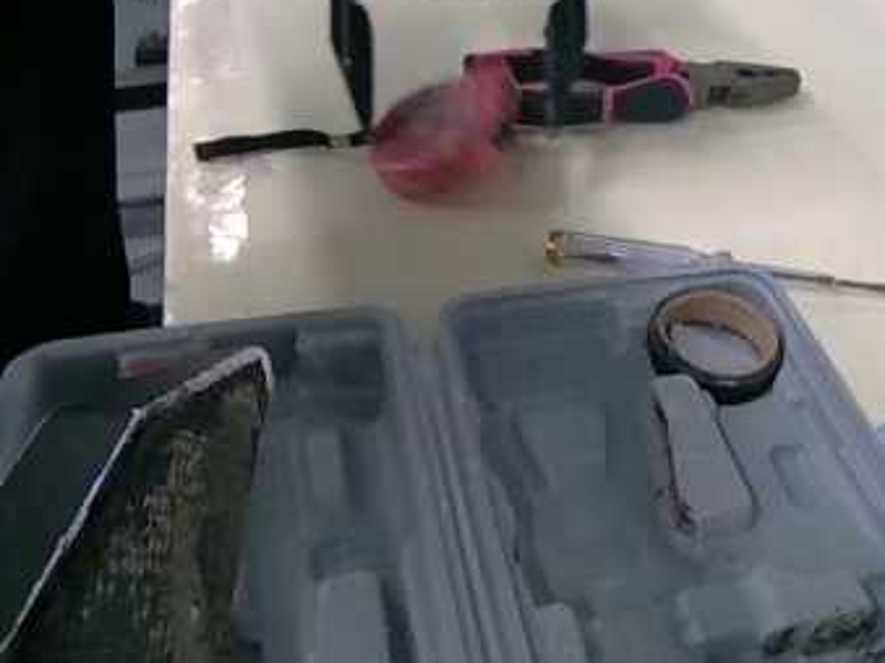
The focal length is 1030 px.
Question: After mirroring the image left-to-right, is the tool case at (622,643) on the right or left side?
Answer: left

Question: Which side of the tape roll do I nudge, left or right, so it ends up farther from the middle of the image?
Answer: left

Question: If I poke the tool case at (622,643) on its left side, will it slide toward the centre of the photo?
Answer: no

